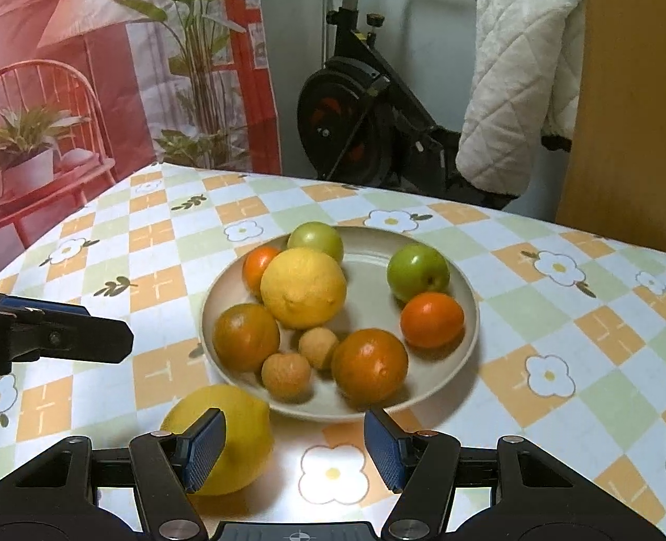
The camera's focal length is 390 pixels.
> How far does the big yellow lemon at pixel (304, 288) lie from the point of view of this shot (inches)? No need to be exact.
10 inches.
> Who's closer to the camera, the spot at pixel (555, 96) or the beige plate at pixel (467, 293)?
The beige plate at pixel (467, 293).
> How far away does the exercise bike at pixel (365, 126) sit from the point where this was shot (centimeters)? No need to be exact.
122 centimeters.
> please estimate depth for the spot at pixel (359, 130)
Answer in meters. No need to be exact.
1.24 meters.
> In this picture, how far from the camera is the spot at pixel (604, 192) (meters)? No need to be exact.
0.48 meters.
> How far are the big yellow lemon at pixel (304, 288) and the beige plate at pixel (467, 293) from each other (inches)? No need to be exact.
5 inches.
